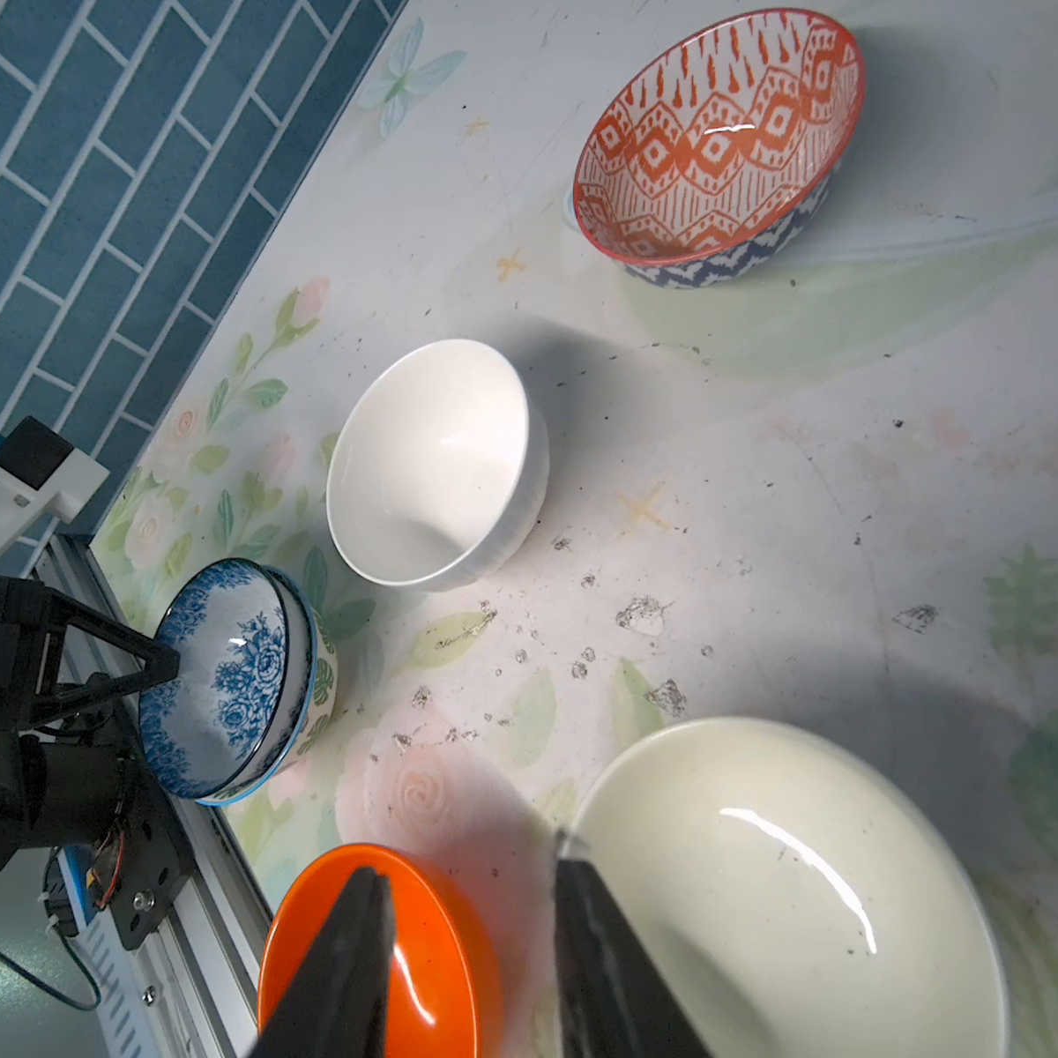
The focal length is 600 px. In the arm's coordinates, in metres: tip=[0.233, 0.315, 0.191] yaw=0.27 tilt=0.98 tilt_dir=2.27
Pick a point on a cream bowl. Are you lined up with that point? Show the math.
Cream bowl: pixel (438, 465)
Going straight down, the gripper lands at: (693, 842)
Offset right in the picture ≈ -0.106 m
Offset up in the picture ≈ 0.177 m
Picture right, in the arm's axes = (cos(yaw), sin(yaw)) = (cos(0.27), sin(0.27)) = (0.964, 0.267)
Picture up, in the arm's axes = (-sin(yaw), cos(yaw)) = (-0.267, 0.964)
Move = offset right × picture right + offset up × picture up = -0.106 × (0.964, 0.267) + 0.177 × (-0.267, 0.964) = (-0.149, 0.142) m
Goal = tip + move = (0.233, 0.315) + (-0.149, 0.142) = (0.084, 0.457) m
Length of the move = √((-0.149)² + 0.142²) = 0.206 m
Lined up (within 0.02 m)? 0.206 ≥ 0.02, so no
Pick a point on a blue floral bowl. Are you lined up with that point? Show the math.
Blue floral bowl: pixel (209, 714)
Going straight down, the gripper lands at: (693, 842)
Offset right in the picture ≈ -0.241 m
Offset up in the picture ≈ 0.054 m
Picture right, in the arm's axes = (cos(yaw), sin(yaw)) = (cos(0.27), sin(0.27)) = (0.964, 0.267)
Picture up, in the arm's axes = (-sin(yaw), cos(yaw)) = (-0.267, 0.964)
Move = offset right × picture right + offset up × picture up = -0.241 × (0.964, 0.267) + 0.054 × (-0.267, 0.964) = (-0.247, -0.012) m
Goal = tip + move = (0.233, 0.315) + (-0.247, -0.012) = (-0.014, 0.303) m
Length of the move = √((-0.247)² + (-0.012)²) = 0.247 m
Lined up (within 0.02 m)? 0.247 ≥ 0.02, so no
